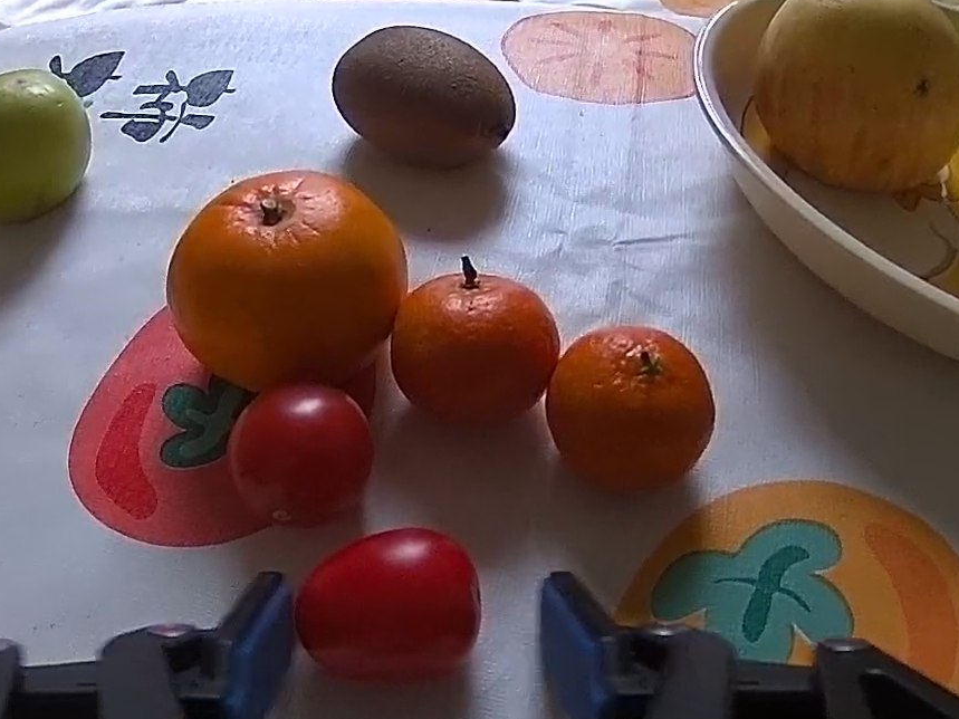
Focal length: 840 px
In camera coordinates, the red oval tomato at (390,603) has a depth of 5 inches.
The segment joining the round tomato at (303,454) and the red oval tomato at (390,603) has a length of 2 inches.
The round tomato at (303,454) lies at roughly 7 inches from the camera.
